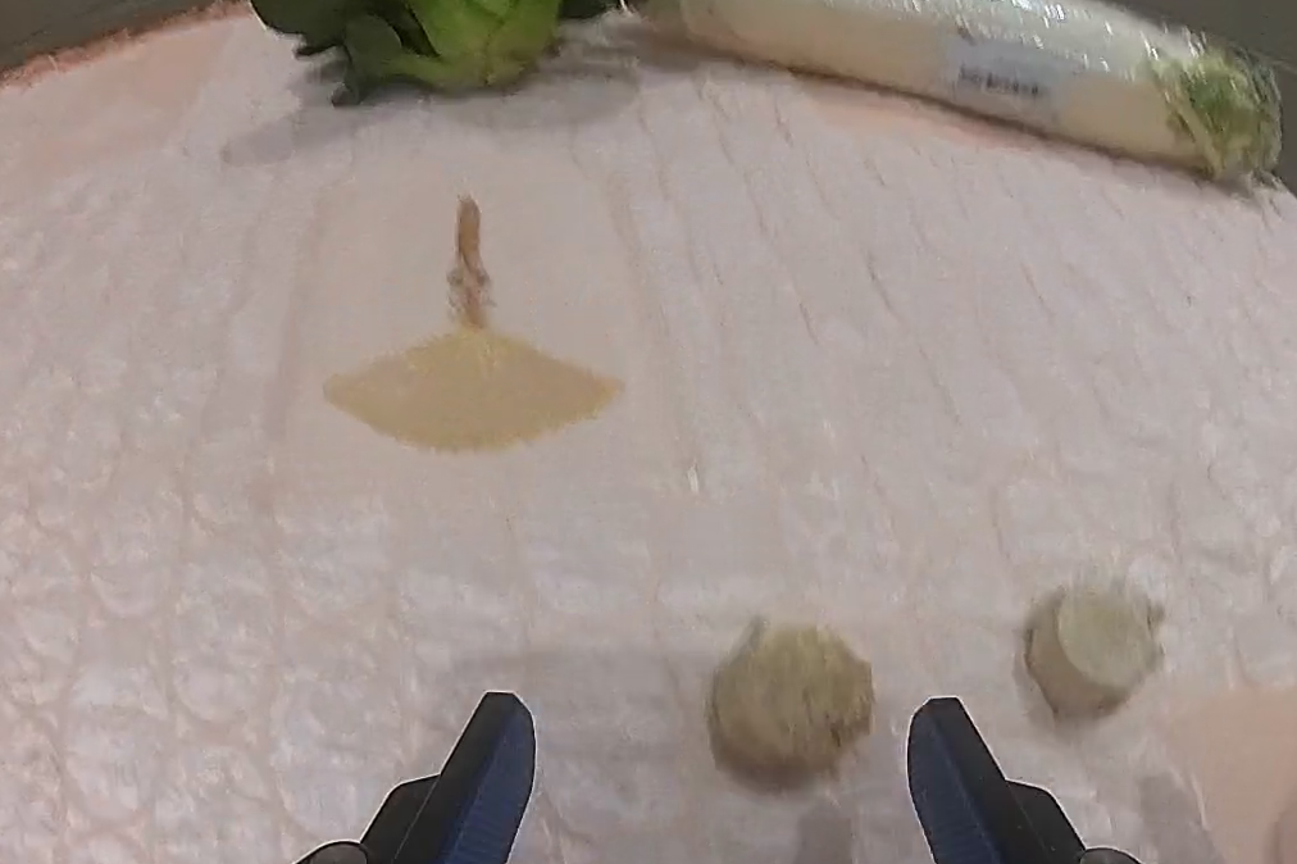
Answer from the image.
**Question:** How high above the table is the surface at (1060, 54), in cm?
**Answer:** Roughly 4.7 cm

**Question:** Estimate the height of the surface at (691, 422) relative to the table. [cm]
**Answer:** Roughly 0.0 cm

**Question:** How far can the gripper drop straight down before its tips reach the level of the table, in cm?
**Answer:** Roughly 1.9 cm

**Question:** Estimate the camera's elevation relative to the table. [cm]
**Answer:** Roughly 14.7 cm

